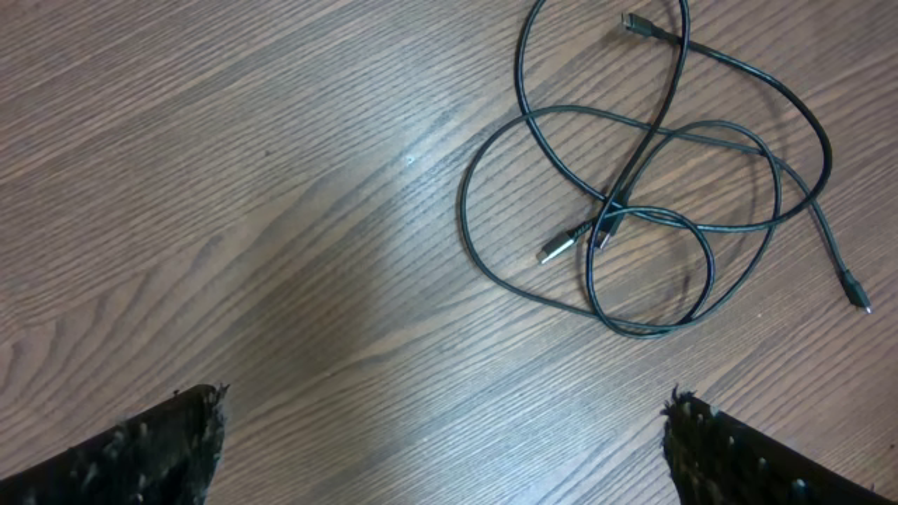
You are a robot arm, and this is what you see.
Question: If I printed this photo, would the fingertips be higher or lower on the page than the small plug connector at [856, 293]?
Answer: lower

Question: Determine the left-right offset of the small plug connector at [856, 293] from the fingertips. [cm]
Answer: 33.2 cm to the right

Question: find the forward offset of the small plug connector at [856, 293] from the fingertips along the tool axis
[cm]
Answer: 24.7 cm

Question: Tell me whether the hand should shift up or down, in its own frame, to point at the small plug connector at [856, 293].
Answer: down

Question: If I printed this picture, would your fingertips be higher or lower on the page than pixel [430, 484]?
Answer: higher

